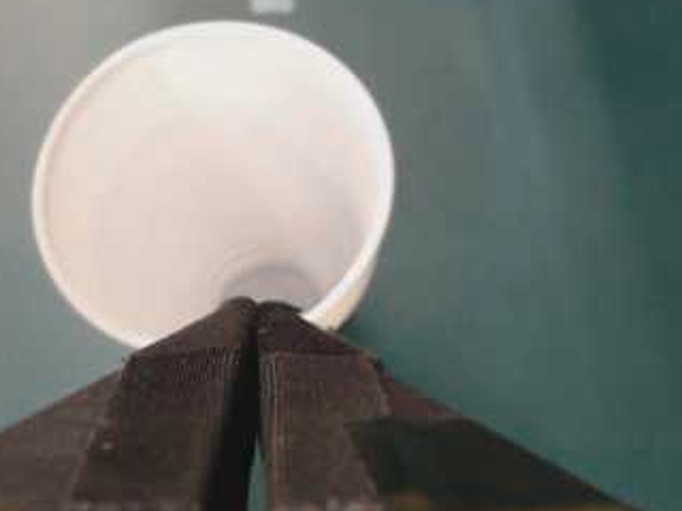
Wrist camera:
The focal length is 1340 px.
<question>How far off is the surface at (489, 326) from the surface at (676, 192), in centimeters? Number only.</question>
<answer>6.1</answer>
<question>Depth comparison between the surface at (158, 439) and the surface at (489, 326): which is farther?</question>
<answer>surface at (489, 326)</answer>
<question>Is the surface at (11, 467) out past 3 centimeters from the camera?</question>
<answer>yes</answer>
